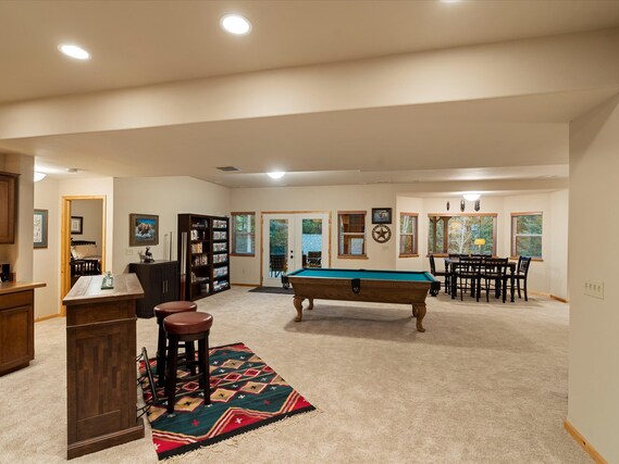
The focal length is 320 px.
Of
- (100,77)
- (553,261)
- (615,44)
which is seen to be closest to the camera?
(615,44)

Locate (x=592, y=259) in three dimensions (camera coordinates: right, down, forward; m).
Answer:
(1.99, 0.19, 2.28)

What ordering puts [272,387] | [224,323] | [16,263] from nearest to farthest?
[272,387] → [16,263] → [224,323]

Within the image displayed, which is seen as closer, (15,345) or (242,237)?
(15,345)

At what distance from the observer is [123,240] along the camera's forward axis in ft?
19.4

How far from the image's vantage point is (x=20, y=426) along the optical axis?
8.47 feet

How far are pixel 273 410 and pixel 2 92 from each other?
3850 mm

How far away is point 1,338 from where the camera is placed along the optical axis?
3420 millimetres

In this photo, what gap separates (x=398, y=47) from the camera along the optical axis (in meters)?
2.24

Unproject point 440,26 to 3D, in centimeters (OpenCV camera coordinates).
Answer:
(81, -128, 201)

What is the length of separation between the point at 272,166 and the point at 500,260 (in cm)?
592

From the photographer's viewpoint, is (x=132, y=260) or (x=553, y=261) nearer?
(x=132, y=260)

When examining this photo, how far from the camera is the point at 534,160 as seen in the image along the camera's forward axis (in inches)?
170

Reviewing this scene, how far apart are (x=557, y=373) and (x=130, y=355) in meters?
4.31

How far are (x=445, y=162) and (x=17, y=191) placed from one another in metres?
5.50

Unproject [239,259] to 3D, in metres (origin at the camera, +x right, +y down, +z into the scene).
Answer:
(-2.02, 0.79, 9.41)

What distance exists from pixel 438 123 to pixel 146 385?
3703 millimetres

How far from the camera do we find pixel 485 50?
2.18m

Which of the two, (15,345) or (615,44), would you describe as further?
(15,345)

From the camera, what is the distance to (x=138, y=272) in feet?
19.4

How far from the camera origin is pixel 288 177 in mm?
7588

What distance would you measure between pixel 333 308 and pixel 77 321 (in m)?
4.78

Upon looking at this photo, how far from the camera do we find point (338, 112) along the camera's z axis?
249cm
